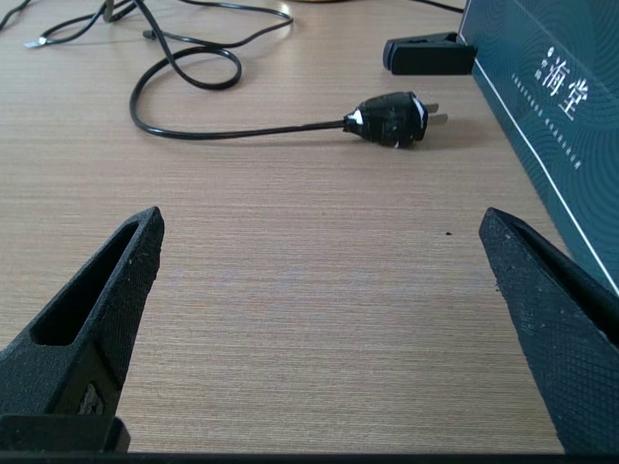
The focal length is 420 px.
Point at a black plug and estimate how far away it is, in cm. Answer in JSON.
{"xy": [389, 118], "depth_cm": 22.2}
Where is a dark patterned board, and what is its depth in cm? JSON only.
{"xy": [605, 53], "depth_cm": 16.2}
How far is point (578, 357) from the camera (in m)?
0.079
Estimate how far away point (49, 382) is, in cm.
6.4
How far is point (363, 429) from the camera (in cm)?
13.3
